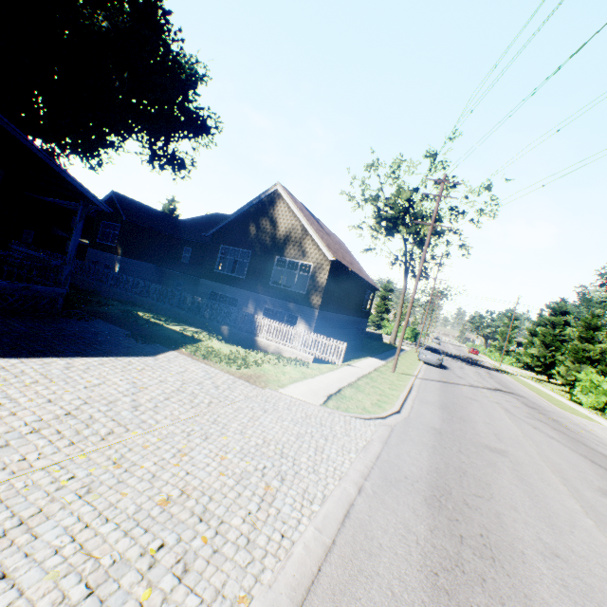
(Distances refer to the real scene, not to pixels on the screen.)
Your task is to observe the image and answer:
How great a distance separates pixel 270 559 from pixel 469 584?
261 centimetres

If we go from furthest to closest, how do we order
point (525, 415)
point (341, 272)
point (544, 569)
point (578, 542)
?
1. point (341, 272)
2. point (525, 415)
3. point (578, 542)
4. point (544, 569)

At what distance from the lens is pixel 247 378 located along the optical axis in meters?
9.95

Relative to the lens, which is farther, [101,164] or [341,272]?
[101,164]

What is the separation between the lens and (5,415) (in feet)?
16.0

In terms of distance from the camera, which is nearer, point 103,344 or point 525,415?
point 103,344

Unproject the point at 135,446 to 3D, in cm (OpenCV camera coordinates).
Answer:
(-274, 232, 494)

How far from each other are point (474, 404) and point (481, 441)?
243 inches

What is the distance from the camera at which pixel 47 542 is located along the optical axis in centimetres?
301

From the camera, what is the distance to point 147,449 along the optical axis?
4938 millimetres

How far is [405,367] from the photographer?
2114 cm

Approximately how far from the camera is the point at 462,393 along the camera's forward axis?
17484mm

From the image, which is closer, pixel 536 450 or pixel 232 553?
pixel 232 553

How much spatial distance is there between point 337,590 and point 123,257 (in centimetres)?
3077

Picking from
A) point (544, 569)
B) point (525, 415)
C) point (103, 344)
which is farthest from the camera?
point (525, 415)

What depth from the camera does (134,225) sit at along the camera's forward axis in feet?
92.2

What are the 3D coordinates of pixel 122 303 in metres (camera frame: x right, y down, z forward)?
(-10.82, -0.03, 18.17)

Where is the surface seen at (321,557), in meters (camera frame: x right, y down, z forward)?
(0.21, 3.10, 3.71)

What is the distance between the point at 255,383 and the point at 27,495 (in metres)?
6.40

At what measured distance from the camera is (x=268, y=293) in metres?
21.1

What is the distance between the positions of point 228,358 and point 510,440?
417 inches

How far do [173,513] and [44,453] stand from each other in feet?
7.12

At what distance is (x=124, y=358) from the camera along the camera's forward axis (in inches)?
352
